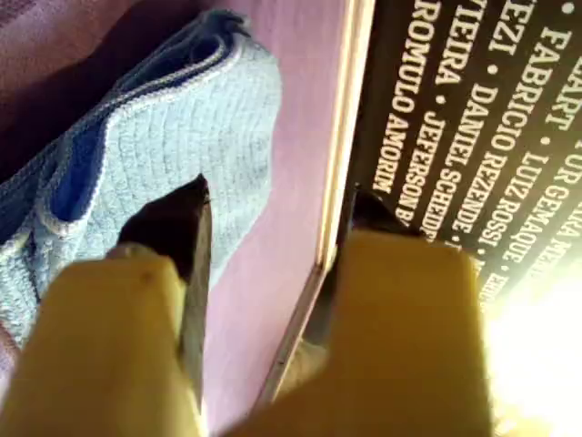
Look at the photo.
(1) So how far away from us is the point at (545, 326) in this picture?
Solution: 81.1cm.
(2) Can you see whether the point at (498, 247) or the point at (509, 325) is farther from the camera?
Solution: The point at (509, 325).
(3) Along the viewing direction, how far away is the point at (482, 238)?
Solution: 71.6cm.
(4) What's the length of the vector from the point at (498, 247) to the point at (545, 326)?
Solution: 20.9cm.
